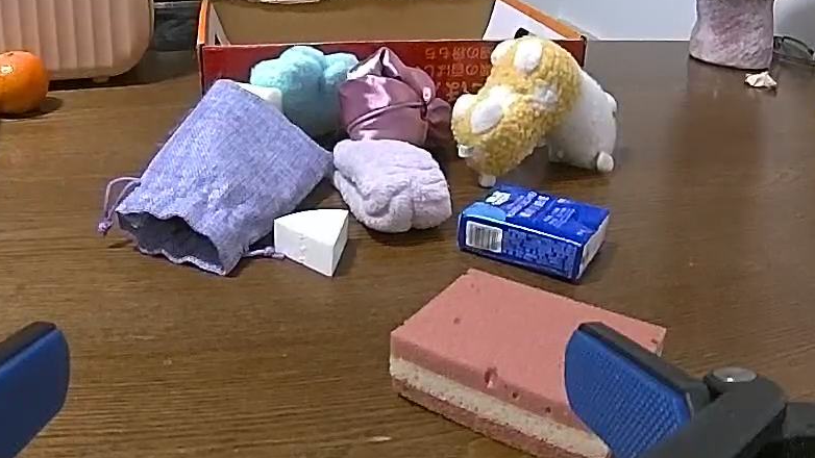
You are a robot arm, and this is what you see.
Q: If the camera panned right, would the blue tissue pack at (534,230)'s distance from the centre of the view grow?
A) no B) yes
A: A
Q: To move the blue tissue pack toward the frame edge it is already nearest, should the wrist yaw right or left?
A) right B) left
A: B
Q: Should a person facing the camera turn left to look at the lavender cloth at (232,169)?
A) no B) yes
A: A
